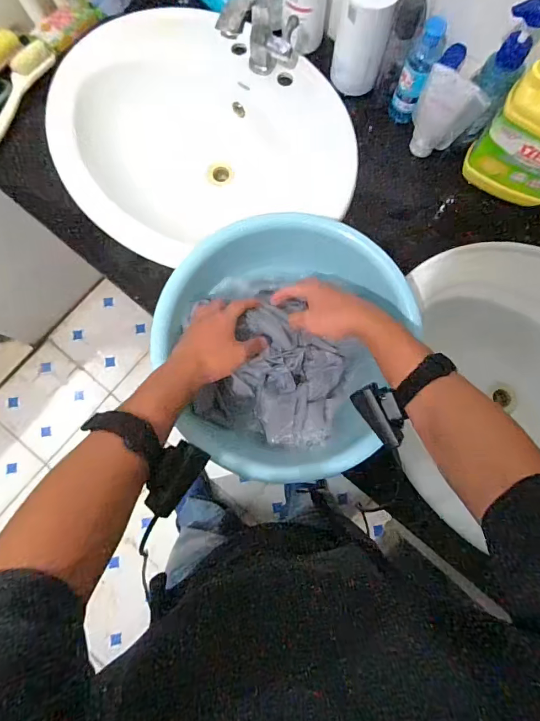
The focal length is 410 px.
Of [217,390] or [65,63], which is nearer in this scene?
[217,390]

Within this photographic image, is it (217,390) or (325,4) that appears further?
(325,4)

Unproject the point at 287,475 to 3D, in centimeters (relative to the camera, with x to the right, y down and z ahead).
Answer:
(2.1, 13.2, 48.2)

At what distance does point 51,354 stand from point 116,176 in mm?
833

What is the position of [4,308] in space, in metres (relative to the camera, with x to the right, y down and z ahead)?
(-0.838, -0.165, 1.318)

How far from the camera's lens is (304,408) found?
55.9 cm

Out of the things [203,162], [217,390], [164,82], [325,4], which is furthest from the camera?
[203,162]

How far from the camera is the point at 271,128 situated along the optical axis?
30.26 inches

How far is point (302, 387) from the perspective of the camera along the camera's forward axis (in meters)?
0.565

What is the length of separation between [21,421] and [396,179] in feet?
4.410

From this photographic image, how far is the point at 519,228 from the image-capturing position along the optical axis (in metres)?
0.674

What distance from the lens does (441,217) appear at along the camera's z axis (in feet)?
2.479

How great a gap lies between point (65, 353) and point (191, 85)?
99.0cm

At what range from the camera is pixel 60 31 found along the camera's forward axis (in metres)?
0.687

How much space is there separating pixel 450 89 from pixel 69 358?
132.1 cm

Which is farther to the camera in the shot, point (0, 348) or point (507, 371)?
point (0, 348)

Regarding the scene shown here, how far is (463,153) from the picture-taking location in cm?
66.4

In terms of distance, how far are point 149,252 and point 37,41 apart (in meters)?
0.409

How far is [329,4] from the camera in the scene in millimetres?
651

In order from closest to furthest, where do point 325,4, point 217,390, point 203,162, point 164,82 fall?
1. point 217,390
2. point 325,4
3. point 164,82
4. point 203,162

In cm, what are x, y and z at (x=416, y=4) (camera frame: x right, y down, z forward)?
(20.3, -49.4, 53.0)

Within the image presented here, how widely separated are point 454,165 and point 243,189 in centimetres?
41.0

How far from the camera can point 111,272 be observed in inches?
26.82
